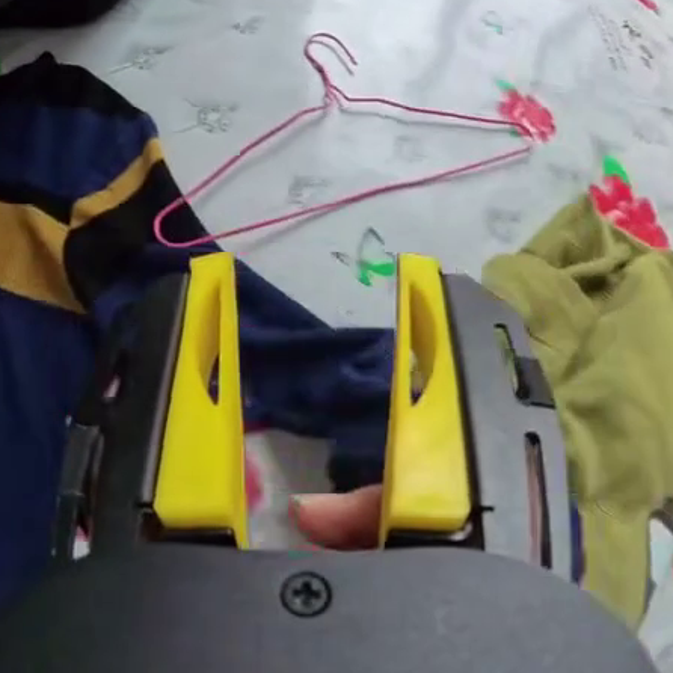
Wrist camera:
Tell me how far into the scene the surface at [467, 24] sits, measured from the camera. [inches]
17.1 inches
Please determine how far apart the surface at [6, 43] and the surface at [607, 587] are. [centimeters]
75.0 centimeters
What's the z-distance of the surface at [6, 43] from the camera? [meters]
0.306 meters
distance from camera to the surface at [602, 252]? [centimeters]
36.8 centimeters
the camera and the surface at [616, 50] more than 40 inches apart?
No
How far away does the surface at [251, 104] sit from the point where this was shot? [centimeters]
34.9 centimeters
